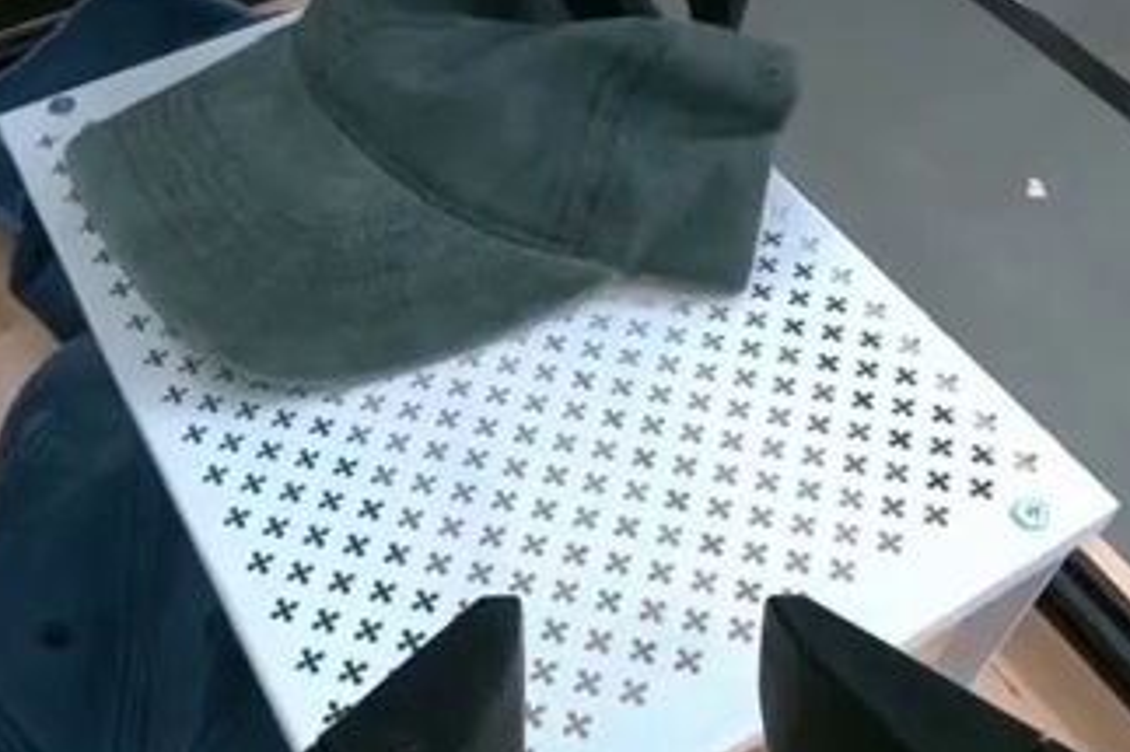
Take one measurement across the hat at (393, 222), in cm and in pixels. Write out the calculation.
True size ~ 16.6 cm
Edges: (211, 354), (673, 21)
Apparent size = sqrt((673 - 211)**2 + (354 - 21)**2) = 570 px
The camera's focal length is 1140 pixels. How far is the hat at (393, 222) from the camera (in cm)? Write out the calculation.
Depth = focal length * true size / apparent size = 1140 * 16.6 / 570 = 33.2 cm
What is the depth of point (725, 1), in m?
0.390
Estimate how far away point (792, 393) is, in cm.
32.4
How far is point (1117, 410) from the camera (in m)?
1.506
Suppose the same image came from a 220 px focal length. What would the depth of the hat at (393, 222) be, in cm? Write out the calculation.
Depth = focal length * true size / apparent size = 220 * 16.6 / 570 = 6.4 cm
